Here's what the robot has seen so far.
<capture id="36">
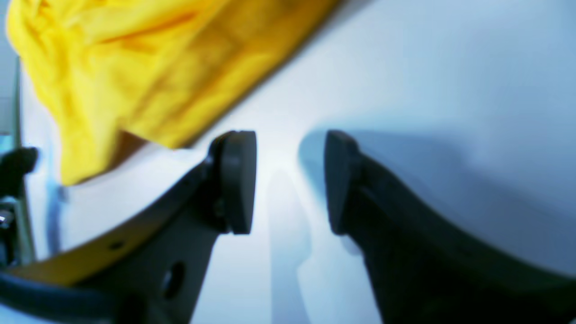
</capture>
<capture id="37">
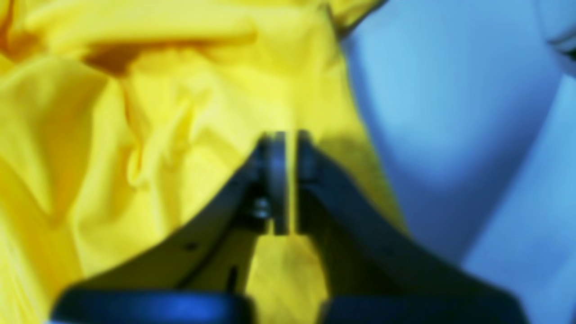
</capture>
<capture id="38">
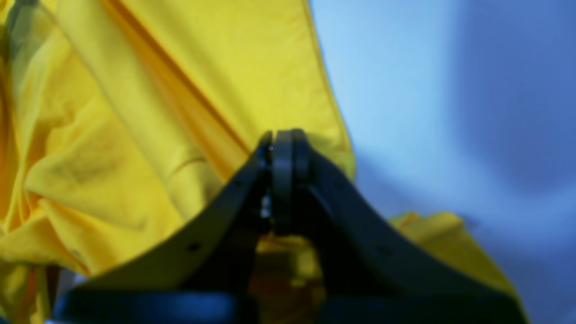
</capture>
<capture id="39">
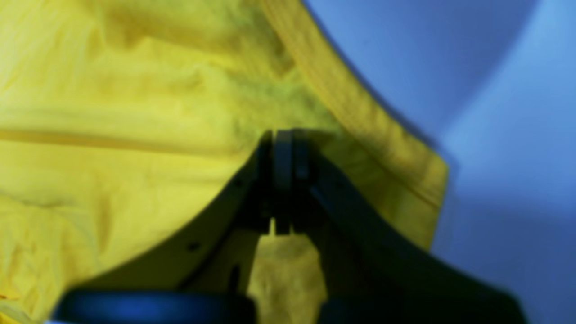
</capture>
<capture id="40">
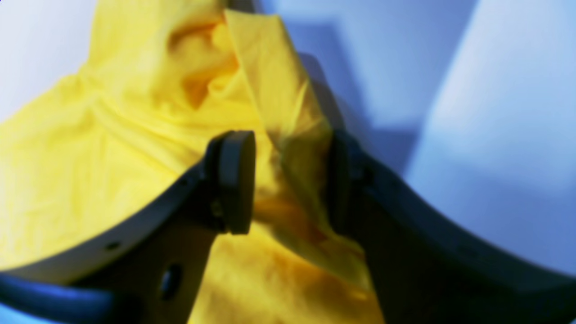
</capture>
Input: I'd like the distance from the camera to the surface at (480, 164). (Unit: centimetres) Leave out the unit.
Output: 8.6
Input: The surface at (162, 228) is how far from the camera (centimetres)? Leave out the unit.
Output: 6.3
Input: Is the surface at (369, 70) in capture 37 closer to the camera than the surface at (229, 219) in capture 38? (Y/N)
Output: N
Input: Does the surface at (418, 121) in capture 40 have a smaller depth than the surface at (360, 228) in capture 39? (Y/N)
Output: N
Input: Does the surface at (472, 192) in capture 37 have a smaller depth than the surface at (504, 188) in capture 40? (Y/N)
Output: N
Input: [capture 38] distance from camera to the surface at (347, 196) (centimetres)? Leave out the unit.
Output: 7.8
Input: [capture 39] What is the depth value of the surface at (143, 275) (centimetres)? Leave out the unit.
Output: 5.0
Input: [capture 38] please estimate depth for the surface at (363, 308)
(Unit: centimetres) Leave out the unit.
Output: 3.8
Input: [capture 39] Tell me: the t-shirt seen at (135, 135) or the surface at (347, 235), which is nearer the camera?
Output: surface at (347, 235)
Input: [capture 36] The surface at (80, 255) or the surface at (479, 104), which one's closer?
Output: surface at (80, 255)
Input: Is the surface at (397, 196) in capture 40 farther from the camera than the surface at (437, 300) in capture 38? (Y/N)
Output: Y
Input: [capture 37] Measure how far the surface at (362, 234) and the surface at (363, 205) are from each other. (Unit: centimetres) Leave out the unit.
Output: 1.3
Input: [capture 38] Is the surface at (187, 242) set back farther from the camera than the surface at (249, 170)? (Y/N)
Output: N
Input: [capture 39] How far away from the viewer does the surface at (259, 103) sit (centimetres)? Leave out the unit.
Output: 12.6
